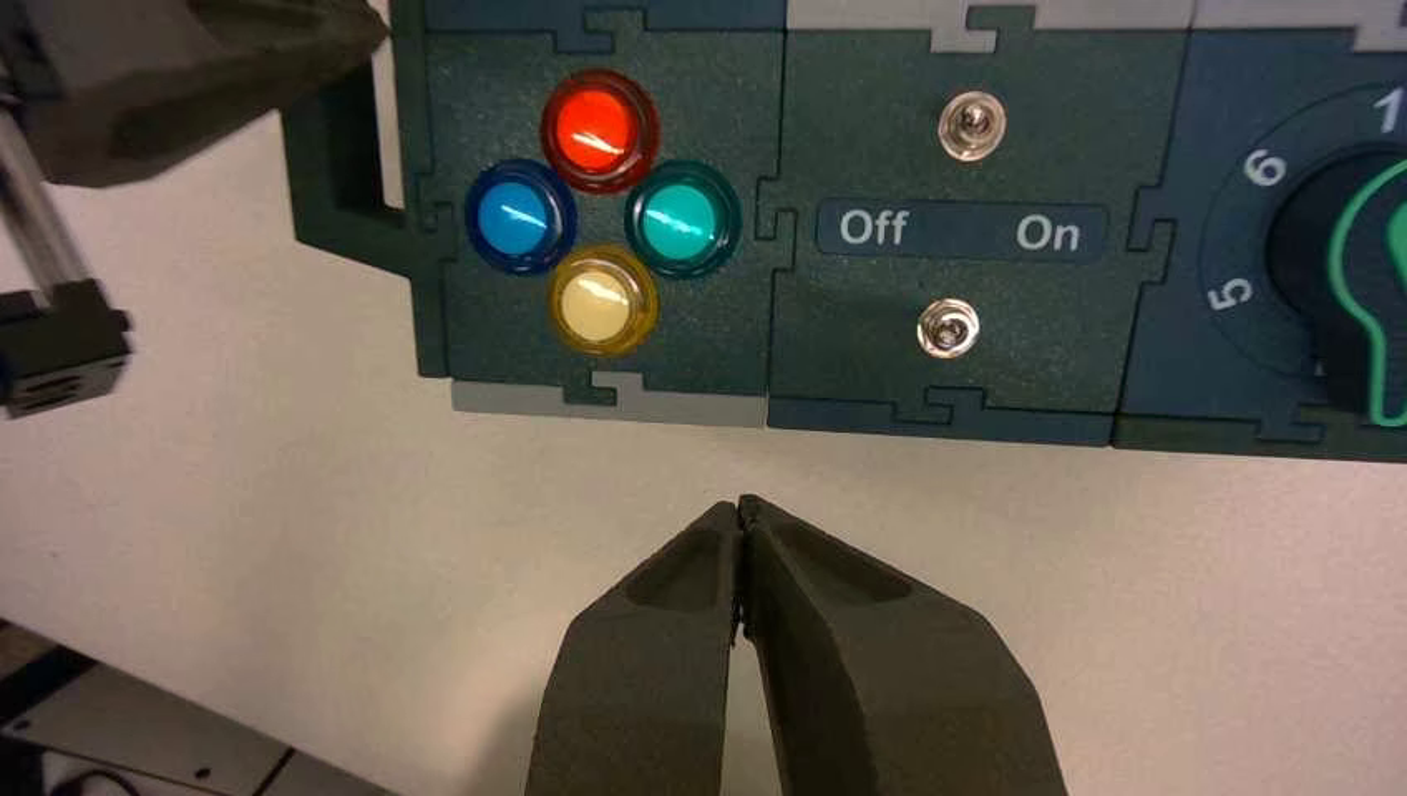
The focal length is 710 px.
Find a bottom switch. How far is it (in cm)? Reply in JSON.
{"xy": [946, 329], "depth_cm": 19.7}
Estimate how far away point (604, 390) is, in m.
0.217
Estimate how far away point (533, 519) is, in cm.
33.1
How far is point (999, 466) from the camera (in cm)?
29.4
